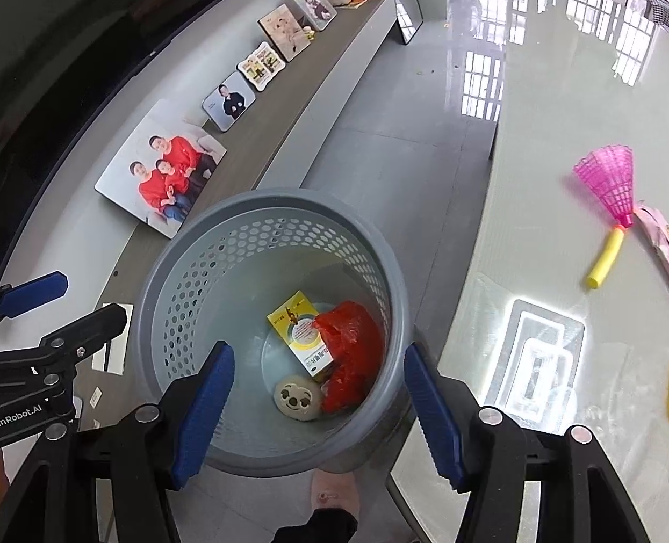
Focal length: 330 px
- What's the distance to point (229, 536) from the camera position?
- approximately 29.7 inches
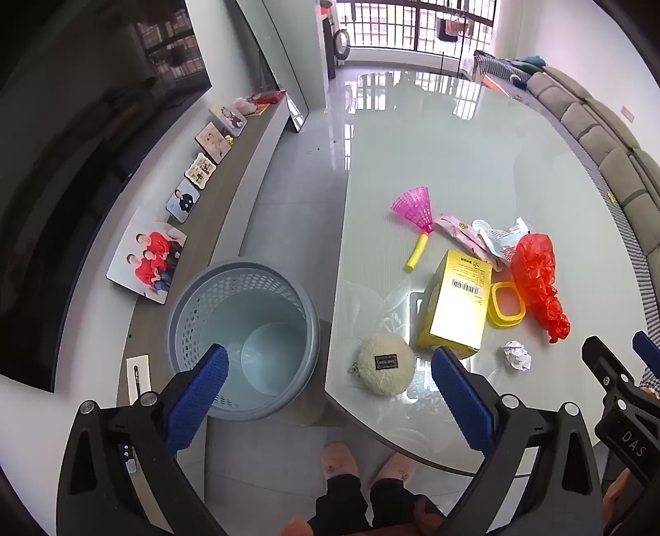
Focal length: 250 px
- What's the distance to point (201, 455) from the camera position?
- approximately 28.3 inches
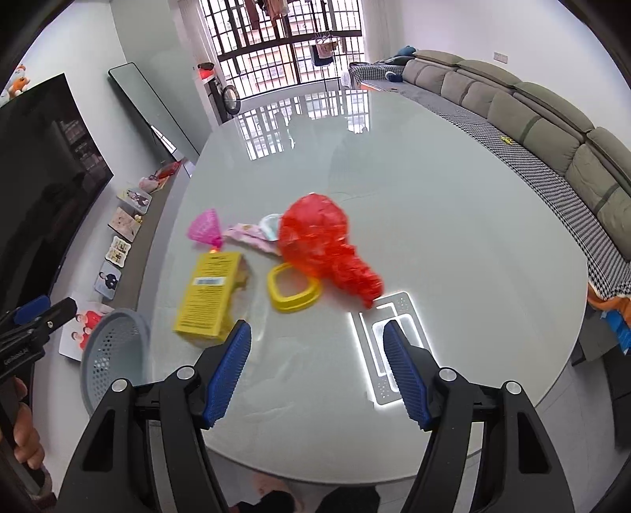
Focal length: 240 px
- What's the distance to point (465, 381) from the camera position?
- approximately 2.6 inches
